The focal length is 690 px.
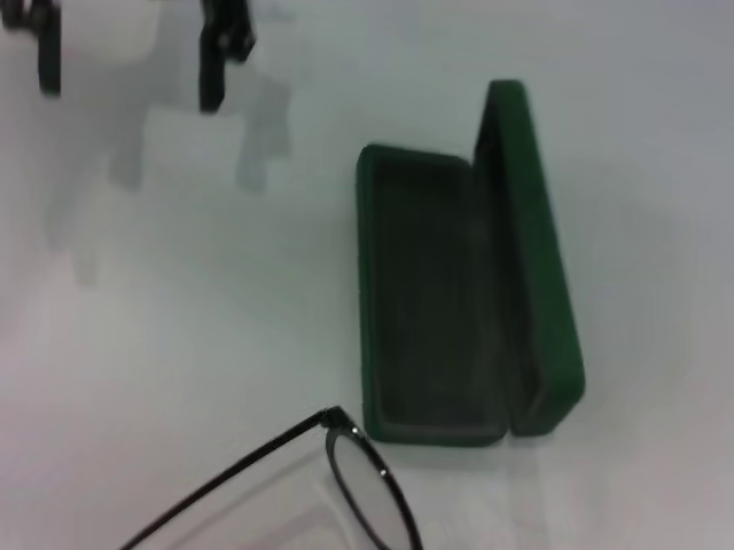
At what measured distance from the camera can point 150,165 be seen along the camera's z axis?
0.376 m

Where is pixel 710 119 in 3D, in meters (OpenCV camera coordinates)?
(0.266, -0.125, 0.555)

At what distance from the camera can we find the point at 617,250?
46.1cm

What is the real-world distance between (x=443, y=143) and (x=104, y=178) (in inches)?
8.21

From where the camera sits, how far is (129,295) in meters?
0.338

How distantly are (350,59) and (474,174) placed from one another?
0.121 m

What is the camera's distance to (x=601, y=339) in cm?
42.3

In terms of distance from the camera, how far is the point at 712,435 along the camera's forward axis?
0.418m

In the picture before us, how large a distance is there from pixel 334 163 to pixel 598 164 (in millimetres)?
196

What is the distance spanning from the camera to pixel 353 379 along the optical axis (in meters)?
0.355

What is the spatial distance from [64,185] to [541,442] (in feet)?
0.930

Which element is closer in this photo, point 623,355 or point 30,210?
point 30,210

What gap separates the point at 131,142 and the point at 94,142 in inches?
0.72

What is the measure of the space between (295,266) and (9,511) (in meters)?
0.173

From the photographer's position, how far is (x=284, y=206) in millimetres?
393

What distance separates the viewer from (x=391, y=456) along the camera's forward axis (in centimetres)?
34.6

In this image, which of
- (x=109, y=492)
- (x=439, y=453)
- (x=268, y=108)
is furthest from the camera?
(x=268, y=108)

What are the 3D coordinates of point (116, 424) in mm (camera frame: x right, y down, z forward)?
(-114, 65, 309)

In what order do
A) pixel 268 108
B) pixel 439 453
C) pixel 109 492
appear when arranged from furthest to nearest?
1. pixel 268 108
2. pixel 439 453
3. pixel 109 492

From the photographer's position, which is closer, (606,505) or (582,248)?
(606,505)

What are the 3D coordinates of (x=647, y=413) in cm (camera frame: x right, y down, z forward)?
(16.0, 8.0, 41.0)

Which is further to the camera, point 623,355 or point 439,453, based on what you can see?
point 623,355

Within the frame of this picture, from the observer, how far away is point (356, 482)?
1.048 ft
